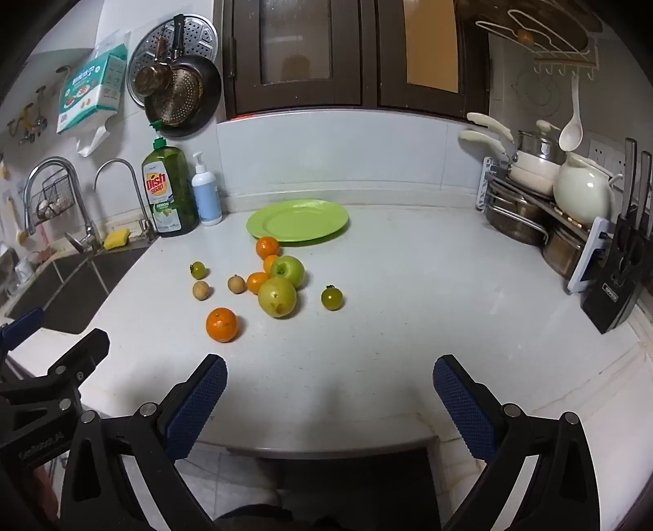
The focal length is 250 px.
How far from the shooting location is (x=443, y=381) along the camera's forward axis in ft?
0.303

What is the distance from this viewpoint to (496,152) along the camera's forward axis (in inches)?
21.43

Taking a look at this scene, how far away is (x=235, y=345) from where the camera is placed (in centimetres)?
28.5

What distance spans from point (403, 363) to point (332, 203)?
440 millimetres

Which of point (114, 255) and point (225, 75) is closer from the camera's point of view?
point (225, 75)

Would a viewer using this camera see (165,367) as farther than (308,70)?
No

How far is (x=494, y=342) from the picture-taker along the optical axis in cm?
27.1

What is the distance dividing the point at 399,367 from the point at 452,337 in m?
0.087

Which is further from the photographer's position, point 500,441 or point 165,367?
point 165,367

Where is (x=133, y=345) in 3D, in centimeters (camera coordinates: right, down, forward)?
(-28.1, 9.3, 27.1)

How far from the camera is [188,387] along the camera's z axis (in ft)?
0.250

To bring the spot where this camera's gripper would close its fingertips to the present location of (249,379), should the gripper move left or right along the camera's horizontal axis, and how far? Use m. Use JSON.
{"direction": "left", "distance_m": 0.088}

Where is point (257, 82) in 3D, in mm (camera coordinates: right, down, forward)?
(-189, -519, 490)

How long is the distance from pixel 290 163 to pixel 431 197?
15.22 inches

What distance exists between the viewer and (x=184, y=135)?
0.495 meters

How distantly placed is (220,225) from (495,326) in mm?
608

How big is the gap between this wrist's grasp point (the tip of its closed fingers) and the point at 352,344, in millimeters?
163

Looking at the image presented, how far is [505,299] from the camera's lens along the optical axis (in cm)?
33.4

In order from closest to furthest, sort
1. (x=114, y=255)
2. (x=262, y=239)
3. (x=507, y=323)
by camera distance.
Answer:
(x=507, y=323), (x=262, y=239), (x=114, y=255)

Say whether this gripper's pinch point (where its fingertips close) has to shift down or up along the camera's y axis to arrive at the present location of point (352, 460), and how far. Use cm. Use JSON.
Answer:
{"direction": "down", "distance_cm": 13.2}

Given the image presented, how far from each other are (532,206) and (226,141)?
0.756 metres

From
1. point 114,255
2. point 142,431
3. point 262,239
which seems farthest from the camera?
point 114,255

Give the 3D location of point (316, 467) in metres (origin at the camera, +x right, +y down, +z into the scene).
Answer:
(-0.013, 0.179, 0.192)

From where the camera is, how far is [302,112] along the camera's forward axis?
50.1 centimetres

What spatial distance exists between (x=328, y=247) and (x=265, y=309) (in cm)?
20.4

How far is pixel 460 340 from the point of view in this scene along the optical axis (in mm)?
280

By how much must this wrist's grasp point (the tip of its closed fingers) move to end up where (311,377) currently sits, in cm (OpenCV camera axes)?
(-2.0, 6.5, 12.1)
